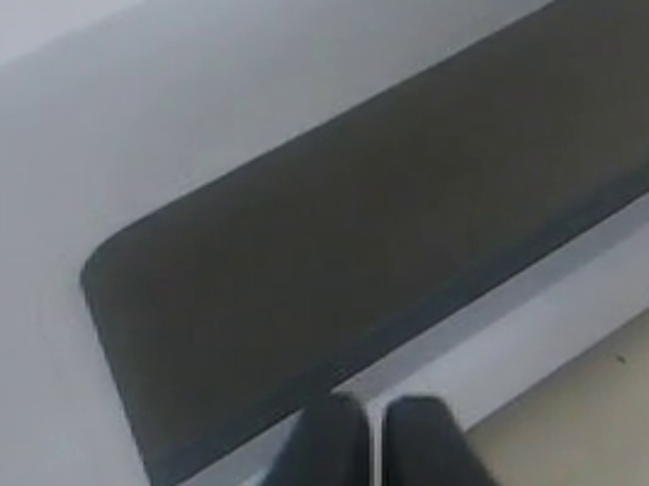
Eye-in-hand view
Question: How far away does the point at (266, 219) sit from the point where this was shot? Use a full sentence.
Answer: The point at (266, 219) sits 0.303 m from the camera.

Question: What's the depth of the point at (18, 382) in this frame? Use a full sentence.
Answer: The range from the camera to the point at (18, 382) is 0.269 m.

Question: Tell me if the point at (86, 151) is beyond 0.2 m from the camera. Answer yes or no.
Answer: yes

Question: Of the point at (254, 360) and the point at (103, 188), which lies nearer to the camera? Use a full sentence.
Answer: Checking the point at (254, 360) against the point at (103, 188), the one with less depth is the point at (103, 188).

Question: From where this photo was taken, how far away is the point at (266, 139)? Use a full sentence.
Answer: The camera is separated from the point at (266, 139) by 0.277 m.

Question: Estimate the distance that separates the point at (555, 261) and the point at (254, 360). Use a full sentence.
Answer: A string stretched from the point at (555, 261) to the point at (254, 360) would measure 0.132 m.

Question: Straight-line distance, the point at (18, 382) to the point at (266, 139)? Use a full sentence.
Answer: A straight line from the point at (18, 382) to the point at (266, 139) would be 0.077 m long.

Question: What's the camera depth reading for the point at (555, 261)? Use a full sentence.
Answer: The depth of the point at (555, 261) is 0.422 m.

